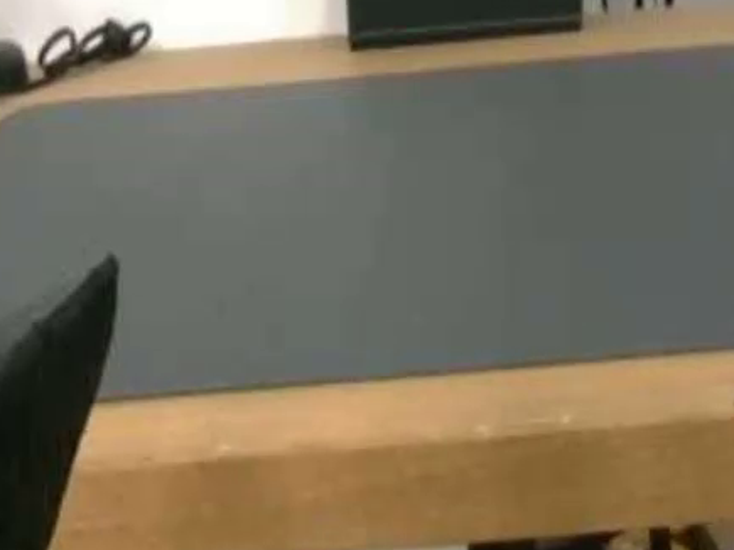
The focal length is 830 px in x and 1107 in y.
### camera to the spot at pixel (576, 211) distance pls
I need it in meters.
0.331 m.

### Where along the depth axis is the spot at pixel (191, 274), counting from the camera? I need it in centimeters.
30.5 cm.

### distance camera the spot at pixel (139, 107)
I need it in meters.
0.576 m.

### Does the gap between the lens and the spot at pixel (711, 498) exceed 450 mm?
No.

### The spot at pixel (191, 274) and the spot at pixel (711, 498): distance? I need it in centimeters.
18.5 cm.

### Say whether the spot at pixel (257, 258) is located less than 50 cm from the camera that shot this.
Yes.

